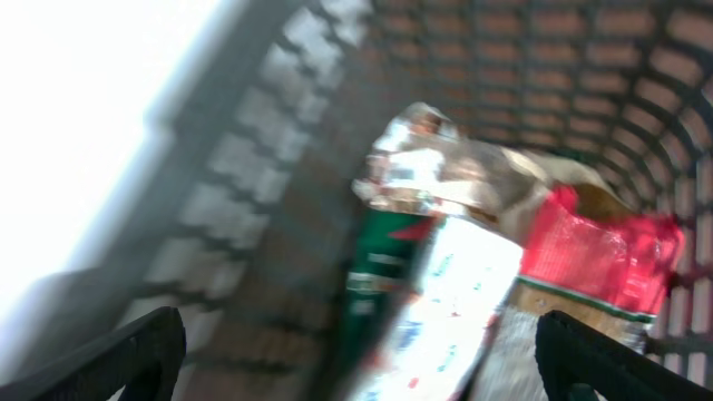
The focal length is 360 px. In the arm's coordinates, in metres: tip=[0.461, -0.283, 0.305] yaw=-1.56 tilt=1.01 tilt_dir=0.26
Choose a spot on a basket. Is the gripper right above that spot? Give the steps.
Basket: at (570, 78)
Spot straight below the gripper: (447, 370)
Gap right in the image ≈ 0.108 m
Gap up in the image ≈ 0.175 m
Image right, in the arm's axes = (cos(yaw), sin(yaw)) = (cos(-1.56), sin(-1.56)) = (0.011, -1.000)
Image up, in the arm's axes = (-sin(yaw), cos(yaw)) = (1.000, 0.011)
Move = gap right × image right + gap up × image up = 0.108 × (0.011, -1.000) + 0.175 × (1.000, 0.011) = (0.176, -0.106) m
New position = tip + move = (0.461, -0.283) + (0.176, -0.106) = (0.637, -0.389) m
Length of the move = √(0.176² + (-0.106)²) = 0.205 m
Lined up (within 0.02 m)? 0.205 ≥ 0.02, so no
